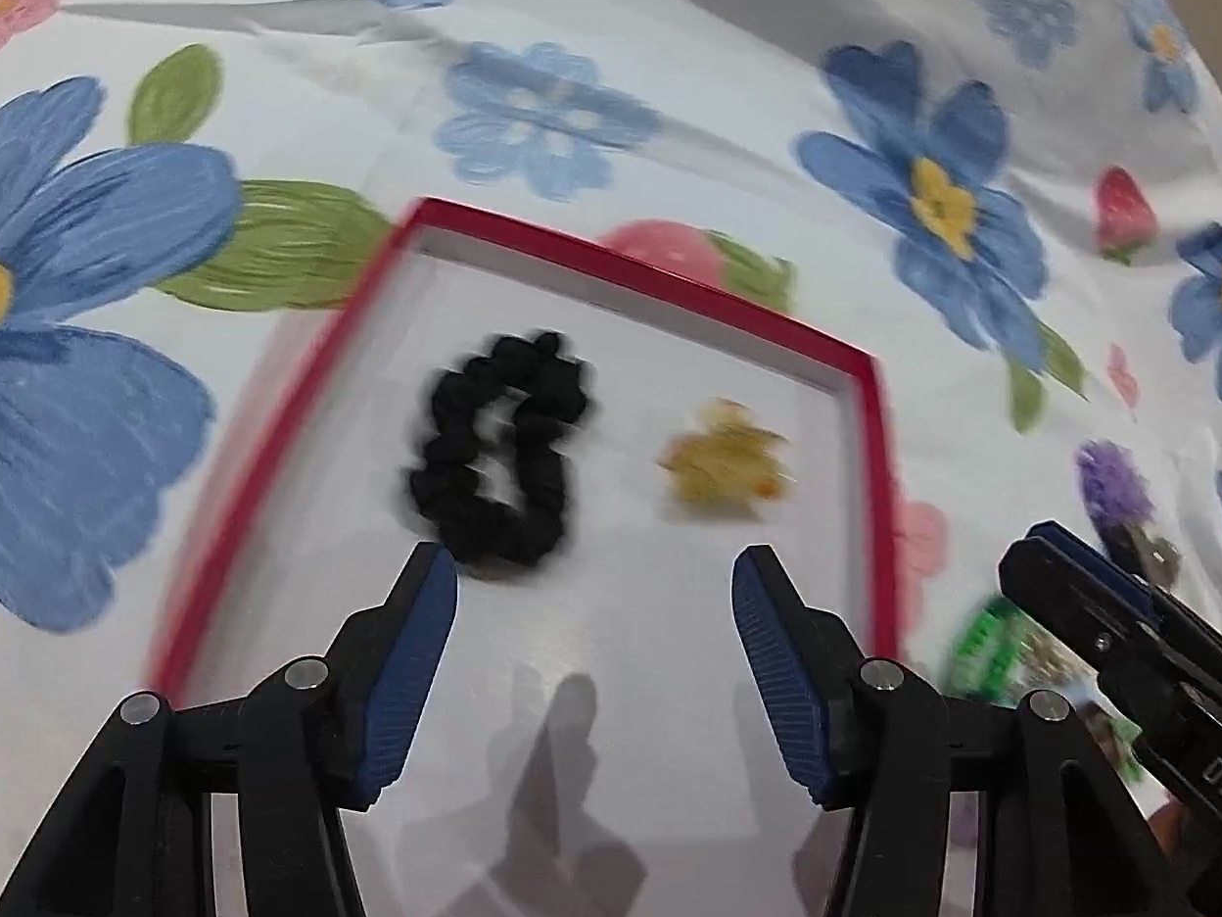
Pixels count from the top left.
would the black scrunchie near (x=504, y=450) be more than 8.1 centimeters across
no
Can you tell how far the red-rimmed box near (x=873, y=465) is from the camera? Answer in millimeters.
roughly 230 millimeters
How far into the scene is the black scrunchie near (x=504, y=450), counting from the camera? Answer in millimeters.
roughly 194 millimeters
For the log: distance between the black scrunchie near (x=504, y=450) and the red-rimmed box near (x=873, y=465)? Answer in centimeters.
roughly 15.0 centimeters
